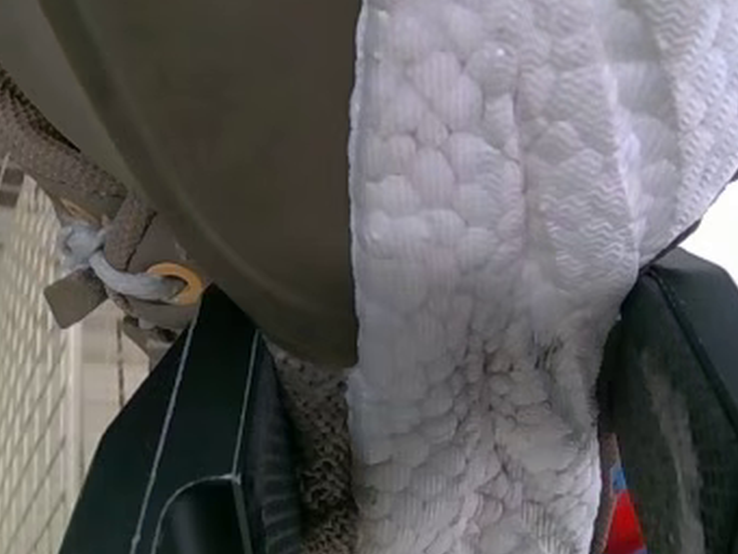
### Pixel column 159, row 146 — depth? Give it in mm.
67 mm

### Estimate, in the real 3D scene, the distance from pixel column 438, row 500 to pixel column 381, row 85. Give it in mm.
49 mm

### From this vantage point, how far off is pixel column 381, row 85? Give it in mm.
61 mm

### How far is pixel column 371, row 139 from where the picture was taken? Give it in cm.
6.3 cm

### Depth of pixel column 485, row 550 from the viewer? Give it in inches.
3.9 in

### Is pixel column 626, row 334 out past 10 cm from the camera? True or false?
False

